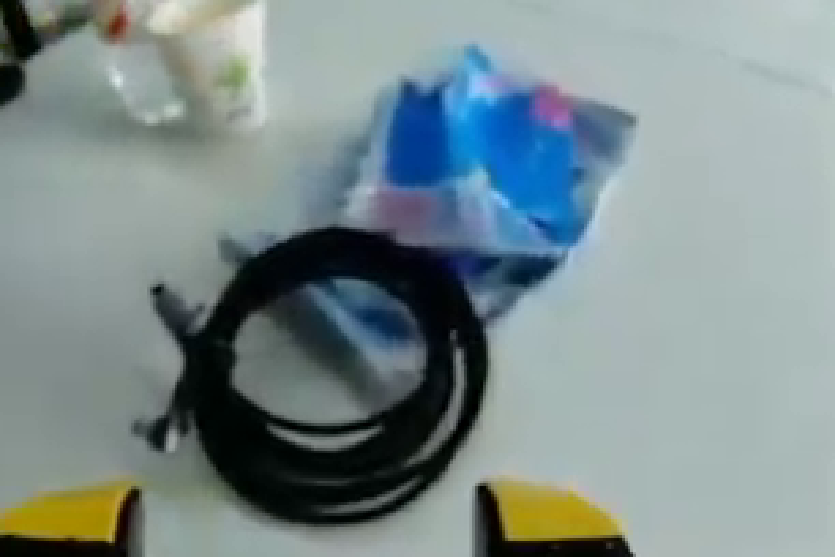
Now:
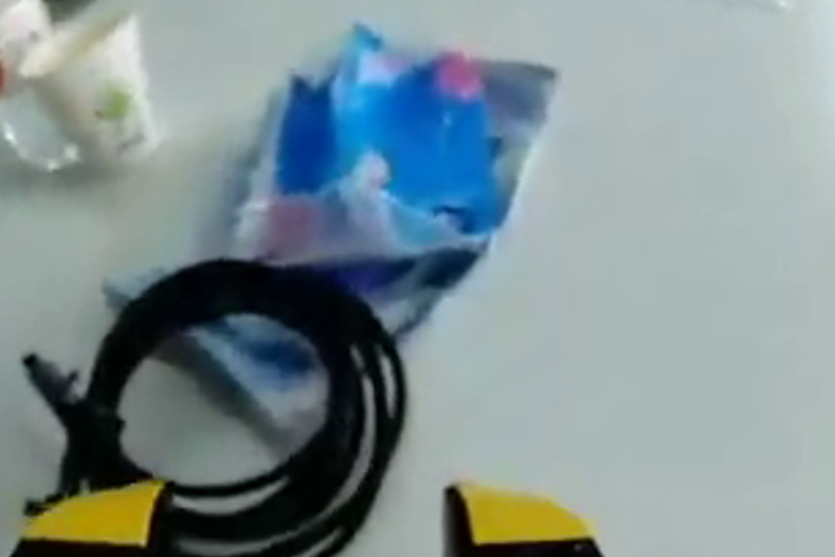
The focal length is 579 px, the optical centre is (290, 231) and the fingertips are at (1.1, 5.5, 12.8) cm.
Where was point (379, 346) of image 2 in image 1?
[473, 327]
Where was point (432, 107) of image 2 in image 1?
[527, 131]
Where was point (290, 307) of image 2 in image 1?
[408, 280]
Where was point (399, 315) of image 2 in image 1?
[488, 303]
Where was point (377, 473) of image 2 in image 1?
[460, 435]
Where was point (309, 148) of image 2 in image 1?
[419, 146]
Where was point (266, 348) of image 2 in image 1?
[370, 313]
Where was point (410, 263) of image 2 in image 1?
[497, 261]
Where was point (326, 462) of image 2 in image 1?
[413, 420]
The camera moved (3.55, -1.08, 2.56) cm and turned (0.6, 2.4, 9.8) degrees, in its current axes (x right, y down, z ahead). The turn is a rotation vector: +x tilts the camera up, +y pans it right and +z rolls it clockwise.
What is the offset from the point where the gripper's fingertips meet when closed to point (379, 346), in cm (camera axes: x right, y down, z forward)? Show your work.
In image 1: (473, 327)
Lens distortion: too large to triangulate
Estimated depth ≈ 18.1 cm
Right of the camera ≈ 2.9 cm
Down from the camera ≈ 3.7 cm
Offset = (right, down, depth) - fingertips = (2.9, 3.7, 18.1) - (1.1, 5.5, 12.8) = (1.8, -1.8, 5.3) cm
Between the fingers? no
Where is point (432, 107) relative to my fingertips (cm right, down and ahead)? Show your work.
In image 1: (527, 131)
Lens distortion: too large to triangulate
Estimated depth ≈ 26.5 cm
Right of the camera ≈ 6.8 cm
Down from the camera ≈ -5.9 cm
Offset = (right, down, depth) - fingertips = (6.8, -5.9, 26.5) - (1.1, 5.5, 12.8) = (5.7, -11.4, 13.7) cm
Between the fingers? no
